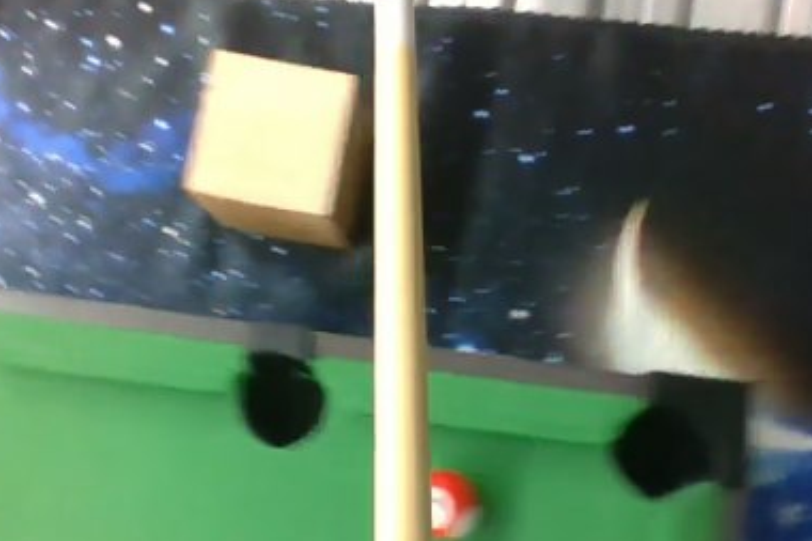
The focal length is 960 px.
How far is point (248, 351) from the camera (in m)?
0.36
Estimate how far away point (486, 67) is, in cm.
43.9
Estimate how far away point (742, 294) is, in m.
0.42
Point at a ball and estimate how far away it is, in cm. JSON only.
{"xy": [449, 486], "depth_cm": 36.0}
